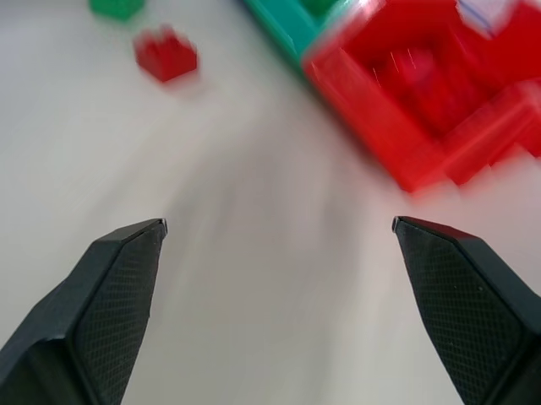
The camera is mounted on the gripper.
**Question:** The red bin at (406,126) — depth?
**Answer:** approx. 191 mm

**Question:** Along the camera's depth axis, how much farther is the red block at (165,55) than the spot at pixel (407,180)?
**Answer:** approx. 33 mm

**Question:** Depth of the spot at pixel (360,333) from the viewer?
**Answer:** approx. 145 mm

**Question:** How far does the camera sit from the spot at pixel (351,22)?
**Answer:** approx. 217 mm

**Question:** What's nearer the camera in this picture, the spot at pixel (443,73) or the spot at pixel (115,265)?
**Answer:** the spot at pixel (115,265)

